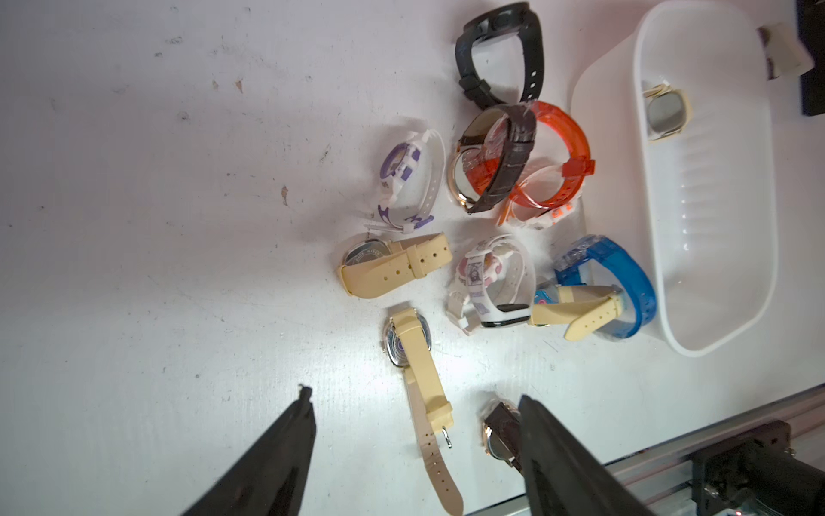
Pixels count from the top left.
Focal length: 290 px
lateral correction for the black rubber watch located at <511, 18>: right
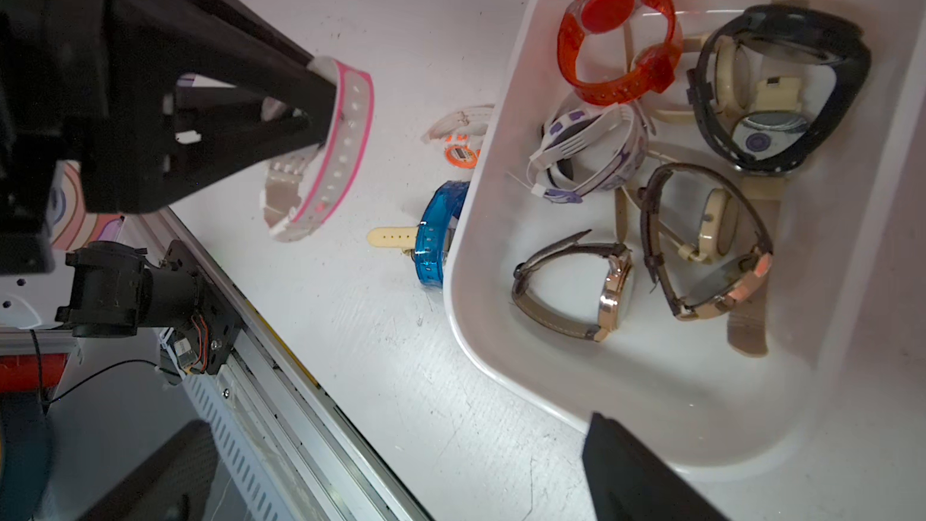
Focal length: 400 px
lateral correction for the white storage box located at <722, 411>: right
